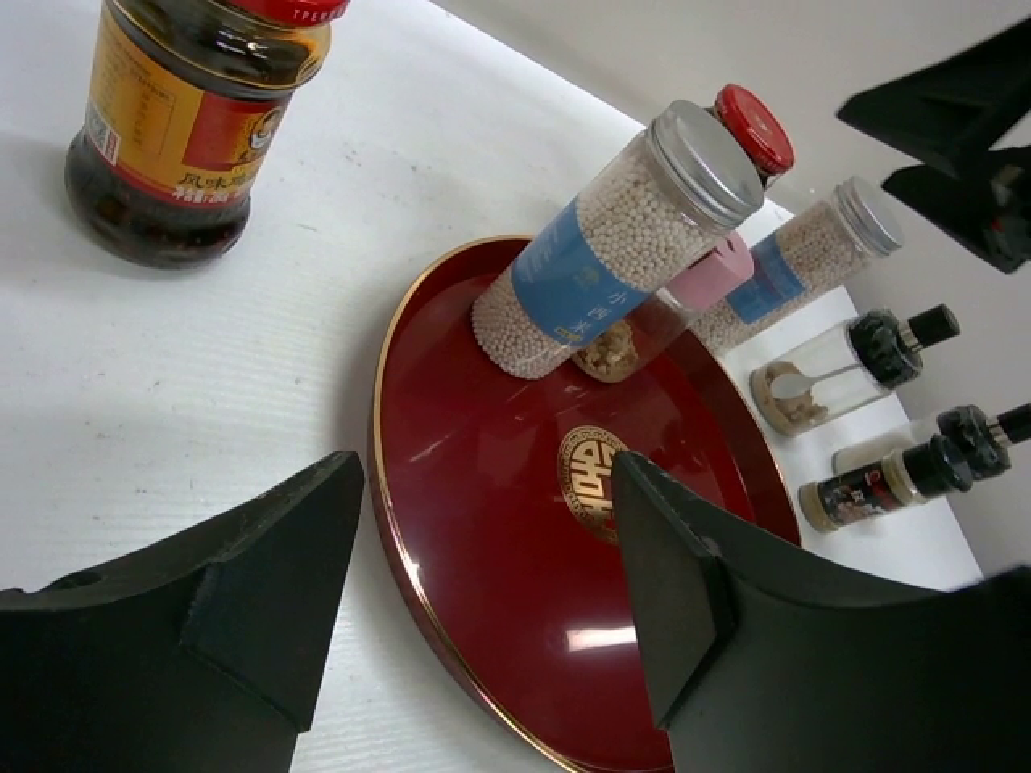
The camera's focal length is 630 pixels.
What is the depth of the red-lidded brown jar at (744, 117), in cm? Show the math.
Physical size ≈ 6.3 cm
Endpoints: (723, 87), (783, 171)
Size in pixels = √((783 − 723)² + (171 − 87)²) = 103 px
Depth = focal length × physical size ÷ size in pixels = 630 × 6.3 ÷ 103 = 38.5 cm
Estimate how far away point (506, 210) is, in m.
0.421
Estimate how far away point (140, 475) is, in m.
0.218
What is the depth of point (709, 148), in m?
0.252
